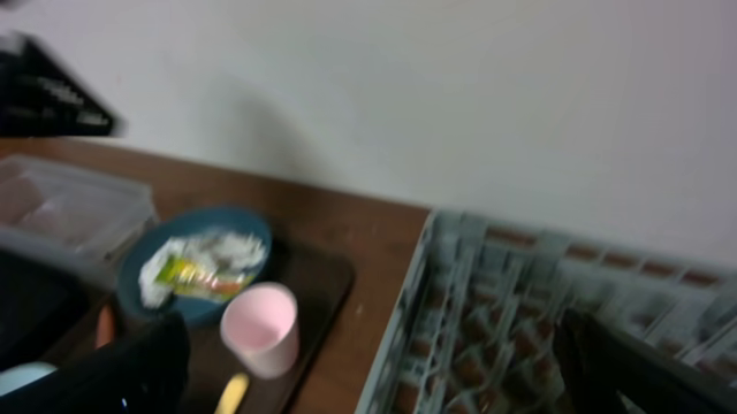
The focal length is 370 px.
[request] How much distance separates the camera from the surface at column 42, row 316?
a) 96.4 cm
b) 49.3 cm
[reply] b
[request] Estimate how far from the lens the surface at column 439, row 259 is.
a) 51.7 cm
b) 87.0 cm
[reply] a
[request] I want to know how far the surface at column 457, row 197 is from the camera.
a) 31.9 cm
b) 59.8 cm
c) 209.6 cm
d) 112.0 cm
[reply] b
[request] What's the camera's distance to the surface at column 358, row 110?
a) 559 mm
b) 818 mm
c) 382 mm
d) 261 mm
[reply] a
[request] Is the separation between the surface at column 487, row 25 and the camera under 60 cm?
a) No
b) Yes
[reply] b
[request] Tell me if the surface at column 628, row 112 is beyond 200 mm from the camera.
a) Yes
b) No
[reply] a
